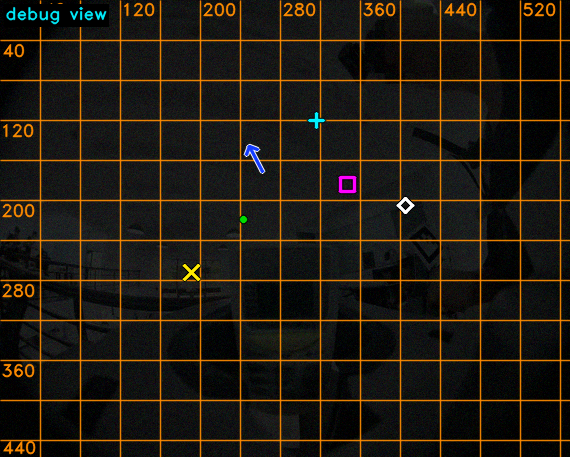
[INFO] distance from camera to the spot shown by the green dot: 21 feet
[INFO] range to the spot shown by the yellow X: 22 feet
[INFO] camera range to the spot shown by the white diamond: 10 feet
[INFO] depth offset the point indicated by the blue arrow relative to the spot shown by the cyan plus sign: 2 feet
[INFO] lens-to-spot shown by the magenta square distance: 8 feet
